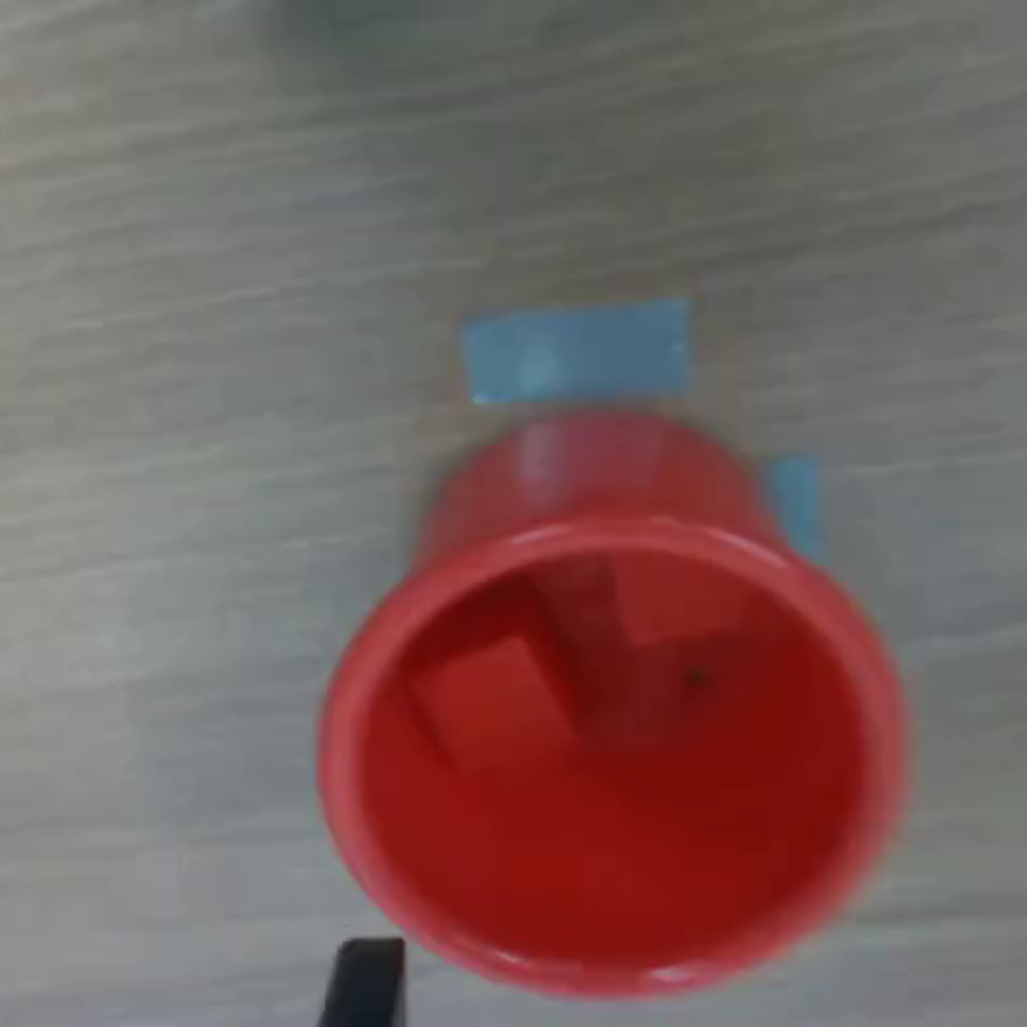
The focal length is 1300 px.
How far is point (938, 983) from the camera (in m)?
0.33
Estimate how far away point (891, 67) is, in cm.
23.3
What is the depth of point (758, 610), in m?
0.27
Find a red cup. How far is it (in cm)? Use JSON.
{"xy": [610, 754], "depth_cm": 28.5}
